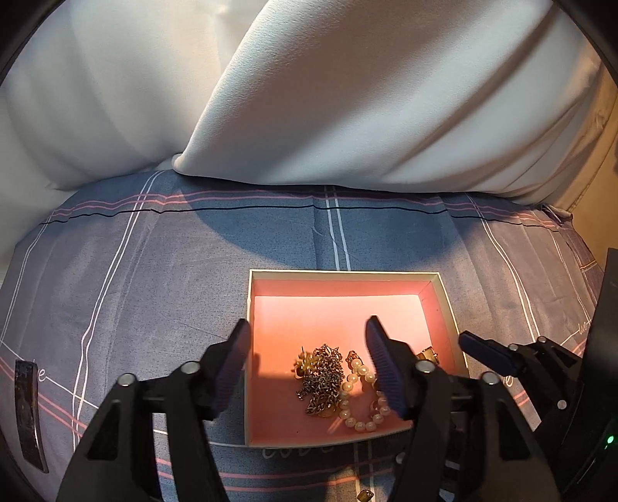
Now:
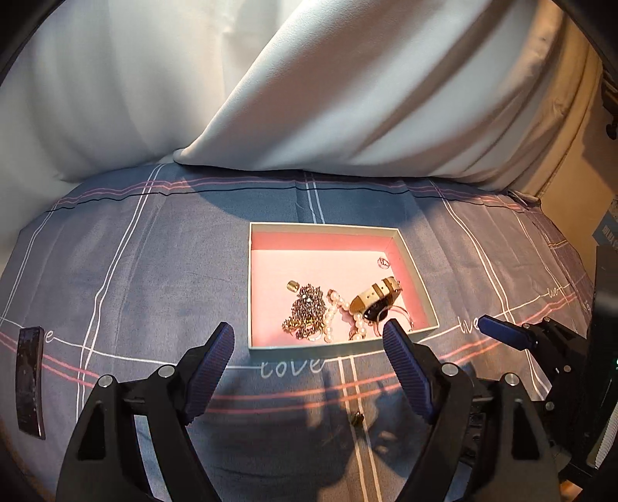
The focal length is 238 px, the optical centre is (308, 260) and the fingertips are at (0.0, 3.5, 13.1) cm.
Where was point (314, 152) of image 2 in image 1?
[339, 166]
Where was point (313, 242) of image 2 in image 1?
[331, 289]
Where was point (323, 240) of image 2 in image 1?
[344, 287]
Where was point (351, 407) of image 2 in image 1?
[361, 484]
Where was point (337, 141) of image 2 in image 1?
[371, 153]
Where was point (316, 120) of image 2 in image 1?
[341, 125]
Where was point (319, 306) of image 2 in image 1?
[335, 375]
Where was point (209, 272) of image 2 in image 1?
[202, 324]
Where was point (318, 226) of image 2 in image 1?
[336, 273]
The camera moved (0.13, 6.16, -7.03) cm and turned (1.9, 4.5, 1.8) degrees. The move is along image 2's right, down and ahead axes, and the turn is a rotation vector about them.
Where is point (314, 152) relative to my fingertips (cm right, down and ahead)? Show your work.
Match in image 1: (339, 166)
Lens distortion: too large to triangulate
Depth ≈ 31.9 cm
Right of the camera ≈ 0.9 cm
Down from the camera ≈ -15.6 cm
Offset = (right, down, depth) - fingertips = (0.9, -15.6, 31.9) - (0.0, 3.5, 13.1) = (0.9, -19.1, 18.8) cm
If I closed now, would that point be between the fingertips? no
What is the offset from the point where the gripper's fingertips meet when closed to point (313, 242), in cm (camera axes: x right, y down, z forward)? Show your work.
Match in image 1: (331, 289)
Lens distortion: small
Without the rotation = (331, 289) rotated by (-1.9, -4.5, -1.8) degrees = (313, 296)
Parallax in y = 296 - 242 = 54 px
Pixels from centre = 296 - 260 = 36 px
Depth = (focal length × move down - pixels from centre × move ahead) / parallax = (238 × 6.16 - 36 × (-7.03)) / 54 = (1466.08 - (-253.08)) / 54 = 1719.16 / 54 = 31.8 cm
Right of the camera = (x - centre x) × depth / focal length = (313 - 308) × 31.8 / 238 = 0.7 cm
Down from the camera = (y - centre y) × depth / focal length = (242 - 260) × 31.8 / 238 = -2.4 cm
Offset = (right, down, depth) - fingertips = (0.7, -2.4, 31.8) - (0.0, 3.5, 13.1) = (0.7, -5.9, 18.7) cm
If I closed now, would that point be between the fingertips? no
